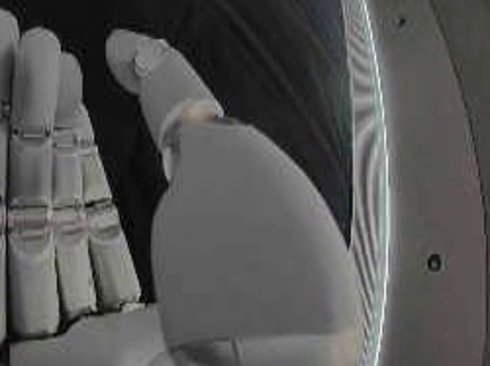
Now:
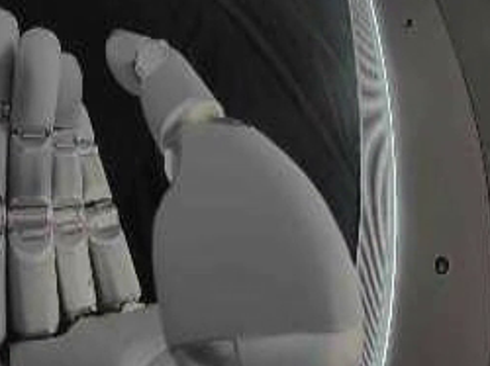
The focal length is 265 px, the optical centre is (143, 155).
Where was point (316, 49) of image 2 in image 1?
[310, 48]
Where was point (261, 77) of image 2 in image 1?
[254, 75]
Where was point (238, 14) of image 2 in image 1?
[231, 12]
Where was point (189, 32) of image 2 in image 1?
[181, 29]
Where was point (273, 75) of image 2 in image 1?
[266, 73]
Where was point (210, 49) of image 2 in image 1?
[203, 47]
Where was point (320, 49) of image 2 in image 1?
[314, 48]
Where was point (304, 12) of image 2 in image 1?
[298, 11]
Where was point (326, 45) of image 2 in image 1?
[320, 44]
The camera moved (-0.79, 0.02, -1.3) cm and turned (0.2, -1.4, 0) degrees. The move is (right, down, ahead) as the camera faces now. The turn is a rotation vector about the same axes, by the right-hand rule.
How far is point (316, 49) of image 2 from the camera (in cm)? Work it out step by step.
Same point in image 1: (310, 48)
Lens distortion: too large to triangulate
Estimated depth ≈ 130.3 cm
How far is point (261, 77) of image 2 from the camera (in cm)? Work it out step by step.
Same point in image 1: (254, 75)
Lens distortion: too large to triangulate
Estimated depth ≈ 97.6 cm
